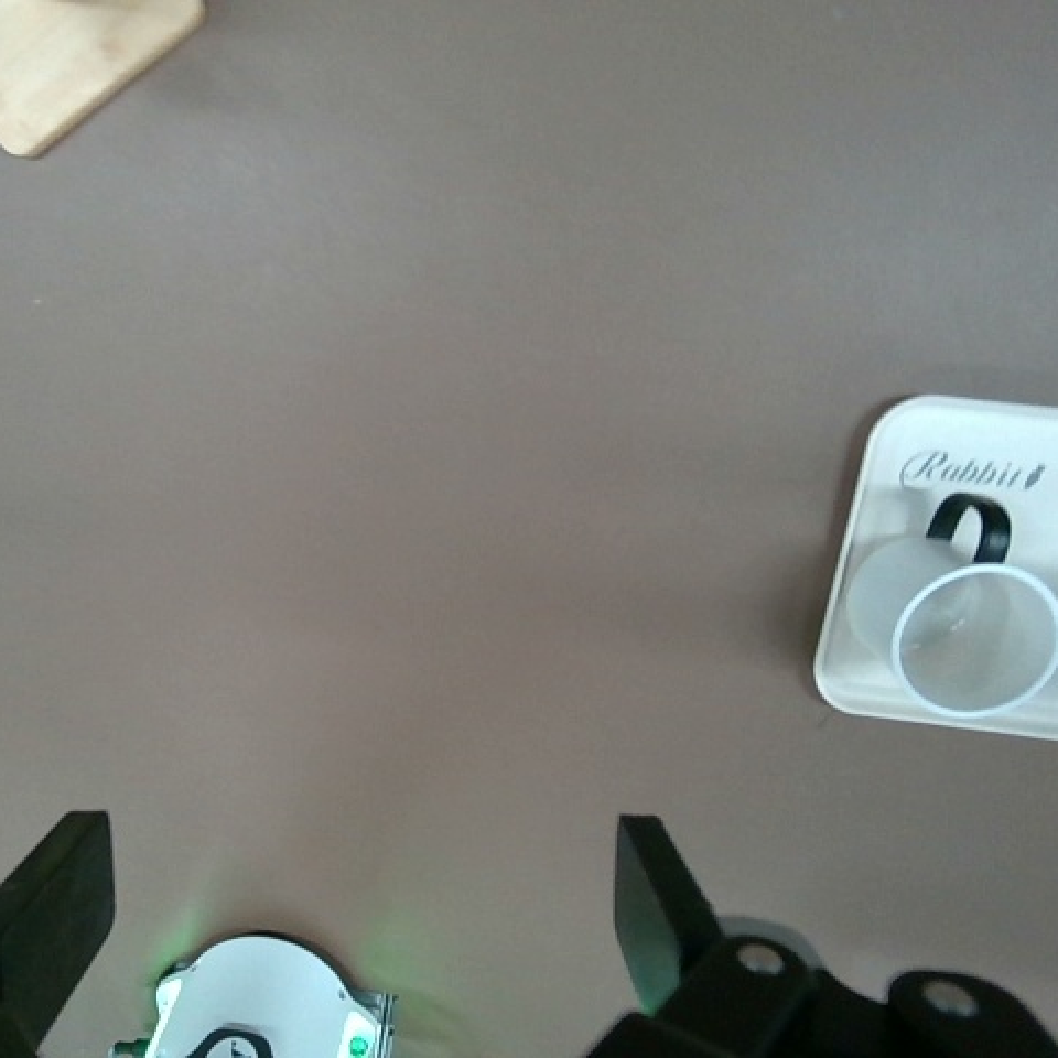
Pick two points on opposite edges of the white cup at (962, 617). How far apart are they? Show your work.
Real size ≈ 11.4 cm
Opposite edges: (905, 540), (1023, 699)
Size in the image = √((1023 - 905)² + (699 - 540)²) = 198 px
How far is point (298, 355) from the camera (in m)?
0.58
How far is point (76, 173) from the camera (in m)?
0.56
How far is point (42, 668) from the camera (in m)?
0.66
